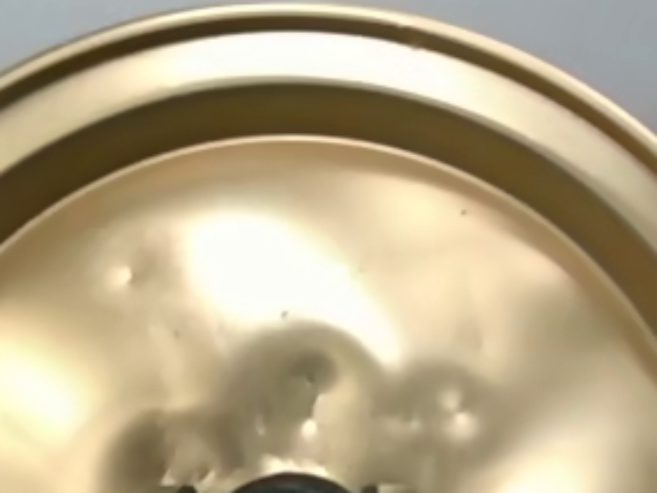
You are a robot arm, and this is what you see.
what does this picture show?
It shows part of a round, gold-coloured metal object, possibly a lid or pan, with a stepped rim, dents in its shiny surface and something dark at the bottom edge of the frame.
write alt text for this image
Close-up of a shiny, dented gold-coloured round metal object with a raised rim, against a plain grey background.
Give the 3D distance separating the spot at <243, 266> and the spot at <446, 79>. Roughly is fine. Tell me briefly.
4 centimeters
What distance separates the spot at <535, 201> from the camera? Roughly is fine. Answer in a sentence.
That's 15 centimeters.
